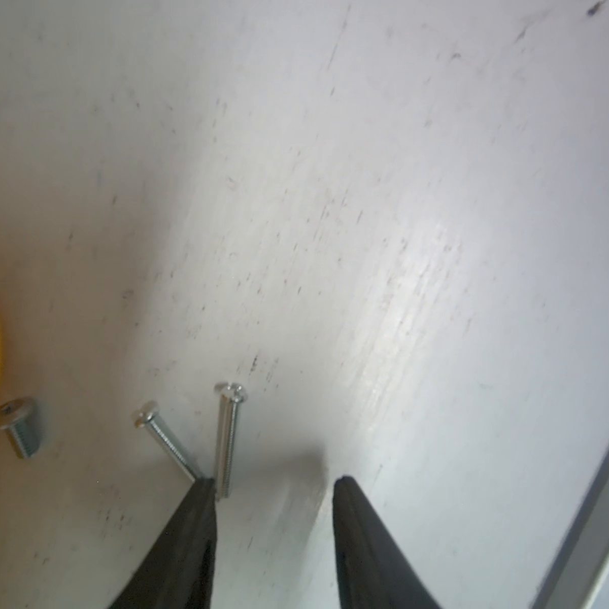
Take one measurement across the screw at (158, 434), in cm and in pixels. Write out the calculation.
Actual size ≈ 2.3 cm
Edge pixels: (141, 409), (184, 472)
Apparent size = √((184 − 141)² + (472 − 409)²) = 76 px
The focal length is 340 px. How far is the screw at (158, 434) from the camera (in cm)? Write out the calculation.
Distance from the camera = focal length × actual size / apparent size = 340 × 2.3 / 76 = 10.3 cm
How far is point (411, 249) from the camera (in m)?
0.10
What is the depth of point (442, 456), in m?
0.11
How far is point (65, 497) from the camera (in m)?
0.11
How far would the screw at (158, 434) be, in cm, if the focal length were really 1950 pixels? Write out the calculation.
Distance from the camera = focal length × actual size / apparent size = 1950 × 2.3 / 76 = 59.0 cm
